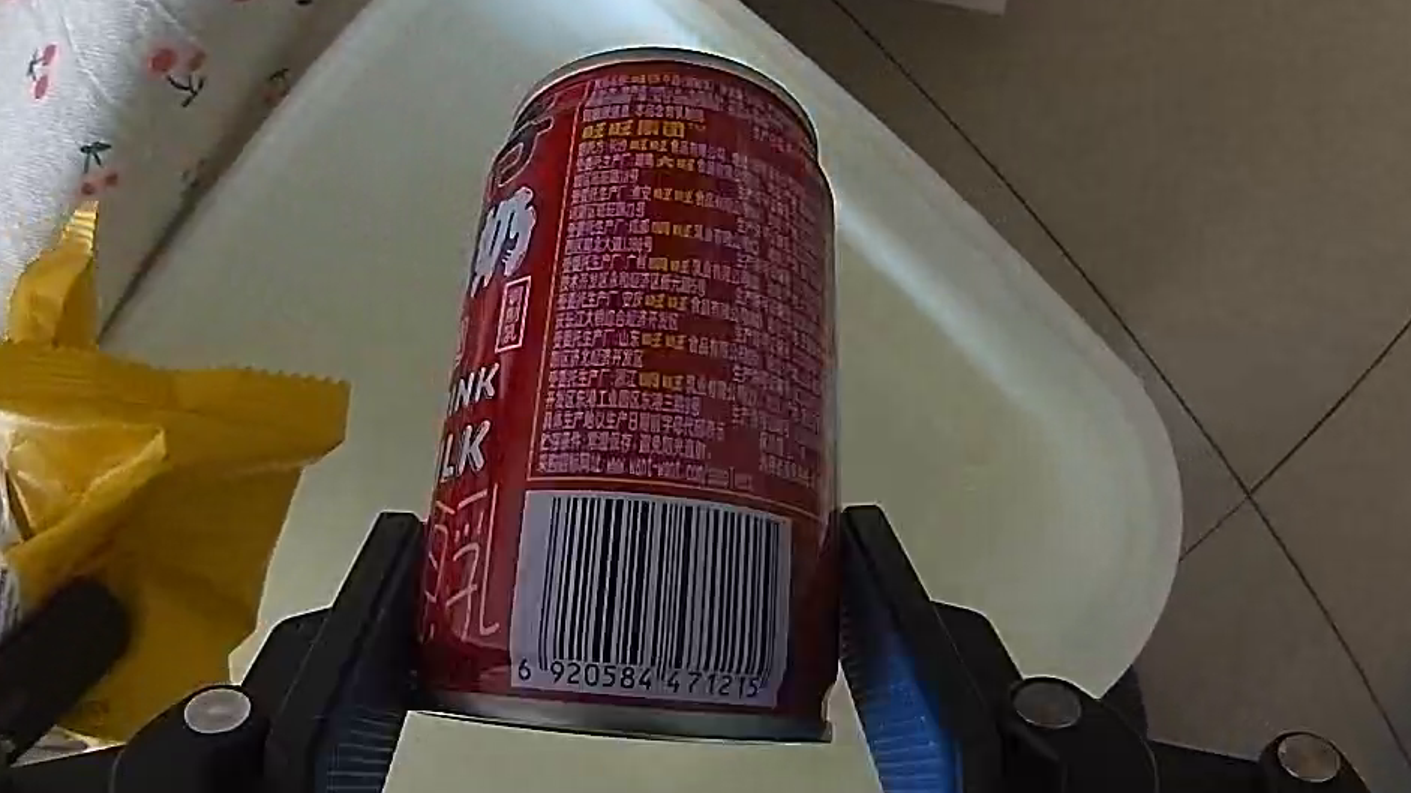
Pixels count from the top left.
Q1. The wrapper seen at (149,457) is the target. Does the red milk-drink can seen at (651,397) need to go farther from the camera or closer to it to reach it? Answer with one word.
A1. farther

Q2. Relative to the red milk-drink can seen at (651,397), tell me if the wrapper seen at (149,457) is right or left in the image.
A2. left

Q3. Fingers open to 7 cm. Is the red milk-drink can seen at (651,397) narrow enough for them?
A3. yes

